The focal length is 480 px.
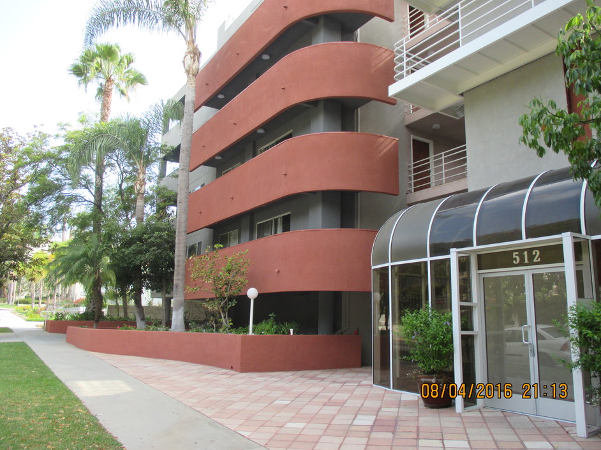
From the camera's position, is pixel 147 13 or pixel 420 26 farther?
pixel 147 13

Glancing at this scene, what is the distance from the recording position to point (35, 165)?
26.4m

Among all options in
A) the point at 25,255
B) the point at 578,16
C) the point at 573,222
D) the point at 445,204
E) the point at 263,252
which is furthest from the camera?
the point at 25,255

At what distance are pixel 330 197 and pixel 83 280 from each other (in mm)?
12532

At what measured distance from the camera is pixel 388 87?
48.0 ft

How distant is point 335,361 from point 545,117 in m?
9.69

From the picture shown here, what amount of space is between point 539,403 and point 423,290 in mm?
2943

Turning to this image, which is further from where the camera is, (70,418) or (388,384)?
(388,384)

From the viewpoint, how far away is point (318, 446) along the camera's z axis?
6624mm

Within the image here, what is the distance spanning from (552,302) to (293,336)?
7.44 m

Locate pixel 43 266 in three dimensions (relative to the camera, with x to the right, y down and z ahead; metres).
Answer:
(-14.77, 2.36, 27.45)

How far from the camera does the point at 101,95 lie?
2876cm

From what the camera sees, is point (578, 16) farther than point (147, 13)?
No

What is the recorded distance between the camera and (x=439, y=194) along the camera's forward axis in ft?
45.2

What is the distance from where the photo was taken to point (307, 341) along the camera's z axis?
1387cm

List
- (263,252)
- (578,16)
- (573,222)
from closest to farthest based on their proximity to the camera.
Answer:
(578,16) → (573,222) → (263,252)

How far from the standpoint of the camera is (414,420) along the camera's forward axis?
7915mm

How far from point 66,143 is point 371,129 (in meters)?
19.0

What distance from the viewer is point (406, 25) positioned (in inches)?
662

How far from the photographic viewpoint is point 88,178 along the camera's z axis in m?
27.2

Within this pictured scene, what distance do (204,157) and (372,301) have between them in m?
12.7

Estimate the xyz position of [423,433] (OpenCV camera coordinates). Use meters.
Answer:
(1.84, 3.14, 7.17)

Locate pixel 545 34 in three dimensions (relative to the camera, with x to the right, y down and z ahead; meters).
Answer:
(5.11, -3.99, 9.98)
